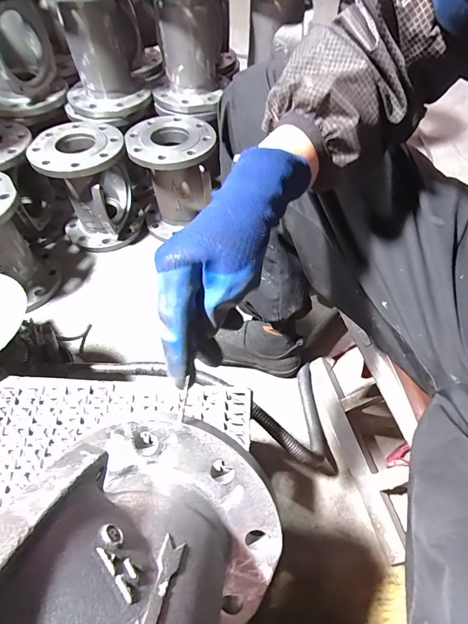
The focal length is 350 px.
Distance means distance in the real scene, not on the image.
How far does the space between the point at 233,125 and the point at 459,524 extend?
0.42m

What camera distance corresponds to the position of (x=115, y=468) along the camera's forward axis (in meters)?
0.27

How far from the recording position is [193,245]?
0.24 m

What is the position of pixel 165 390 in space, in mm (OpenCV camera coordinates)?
(-83, 95, 422)

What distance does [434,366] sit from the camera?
0.31 metres

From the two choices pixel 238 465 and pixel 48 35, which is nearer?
pixel 238 465

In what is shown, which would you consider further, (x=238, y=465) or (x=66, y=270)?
(x=66, y=270)

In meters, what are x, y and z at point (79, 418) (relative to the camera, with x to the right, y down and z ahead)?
(-0.183, 0.125, 0.411)

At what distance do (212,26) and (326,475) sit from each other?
95.1 centimetres

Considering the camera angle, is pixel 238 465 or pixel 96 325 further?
pixel 96 325

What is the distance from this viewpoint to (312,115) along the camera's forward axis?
26.1cm

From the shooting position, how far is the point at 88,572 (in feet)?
0.53

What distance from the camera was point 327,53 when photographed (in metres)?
0.26

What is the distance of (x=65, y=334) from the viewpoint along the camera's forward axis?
0.72 m

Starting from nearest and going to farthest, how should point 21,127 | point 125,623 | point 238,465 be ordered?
point 125,623
point 238,465
point 21,127

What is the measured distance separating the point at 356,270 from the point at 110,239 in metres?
0.67

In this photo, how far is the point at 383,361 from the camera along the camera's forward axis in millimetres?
424

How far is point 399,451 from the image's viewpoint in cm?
57.8

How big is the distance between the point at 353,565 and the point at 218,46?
110.1 centimetres

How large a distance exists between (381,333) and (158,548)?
0.31m

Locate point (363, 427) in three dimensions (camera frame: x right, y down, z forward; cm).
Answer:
(22.5, 20.1, 60.3)

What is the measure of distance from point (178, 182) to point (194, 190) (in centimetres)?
4.6

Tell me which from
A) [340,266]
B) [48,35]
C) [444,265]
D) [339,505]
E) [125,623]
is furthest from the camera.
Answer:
[48,35]
